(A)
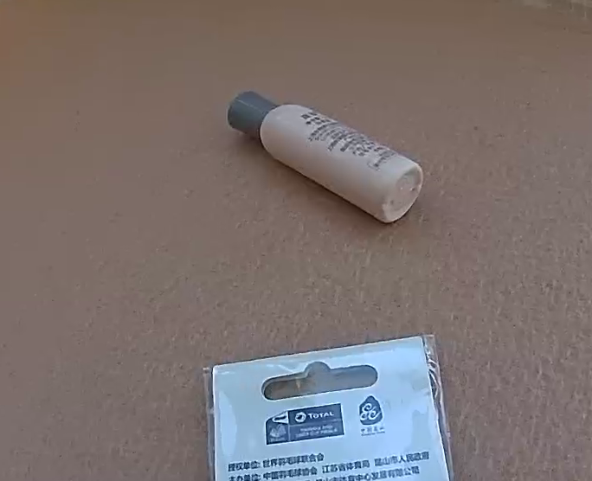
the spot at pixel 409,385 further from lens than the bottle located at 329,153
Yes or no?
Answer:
No.
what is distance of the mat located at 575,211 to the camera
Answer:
15.7 cm.
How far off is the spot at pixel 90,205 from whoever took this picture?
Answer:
19.3 cm.
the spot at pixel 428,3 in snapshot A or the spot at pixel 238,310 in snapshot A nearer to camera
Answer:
The spot at pixel 238,310 in snapshot A.
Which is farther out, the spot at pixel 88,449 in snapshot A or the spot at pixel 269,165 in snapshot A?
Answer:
The spot at pixel 269,165 in snapshot A.
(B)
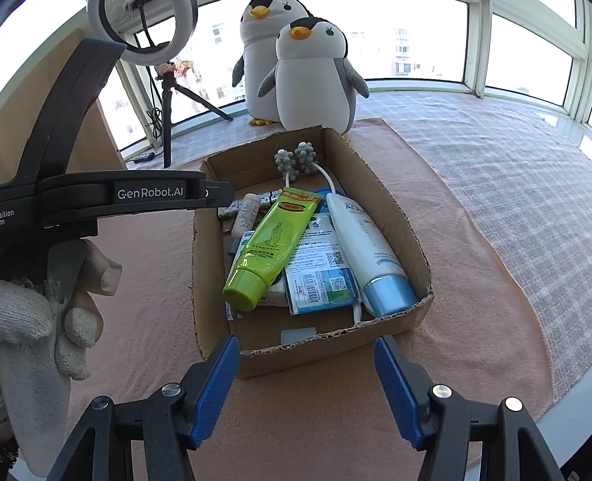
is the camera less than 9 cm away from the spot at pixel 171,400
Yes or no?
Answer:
Yes.
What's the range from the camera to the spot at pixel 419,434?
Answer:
5.2 cm.
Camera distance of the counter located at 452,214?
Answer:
26.7 cm.
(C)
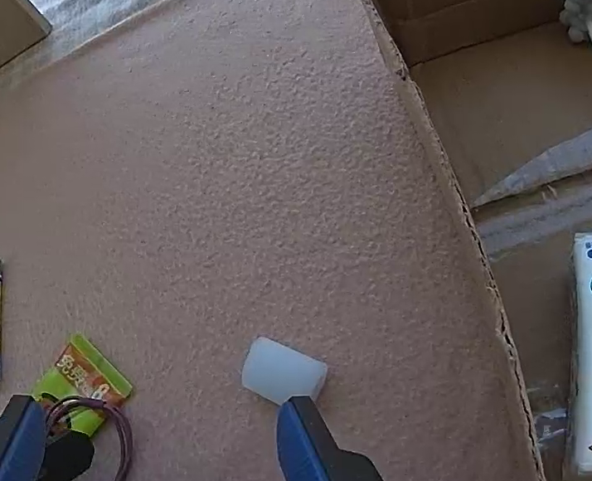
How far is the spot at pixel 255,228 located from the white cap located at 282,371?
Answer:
6.9 cm.
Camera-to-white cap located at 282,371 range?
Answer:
18.6 cm.
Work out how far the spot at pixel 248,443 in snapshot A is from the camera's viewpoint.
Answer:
12.1 cm.
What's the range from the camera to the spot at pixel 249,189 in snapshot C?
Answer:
23.7 cm.
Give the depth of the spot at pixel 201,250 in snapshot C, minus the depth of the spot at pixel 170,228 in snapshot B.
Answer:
-10.1 cm.
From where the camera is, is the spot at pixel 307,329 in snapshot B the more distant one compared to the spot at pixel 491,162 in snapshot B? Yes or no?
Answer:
No.
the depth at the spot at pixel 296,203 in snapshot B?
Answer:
26.5 cm.
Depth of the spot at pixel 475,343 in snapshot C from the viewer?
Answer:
17.7 cm.
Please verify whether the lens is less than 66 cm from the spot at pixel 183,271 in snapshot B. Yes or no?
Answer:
Yes.
